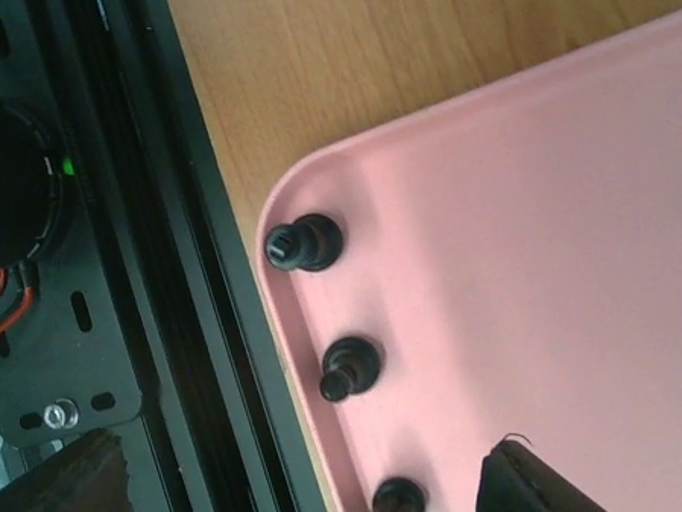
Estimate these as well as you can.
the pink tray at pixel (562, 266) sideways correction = right: 7.8 cm
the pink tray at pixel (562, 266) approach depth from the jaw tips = 9.4 cm
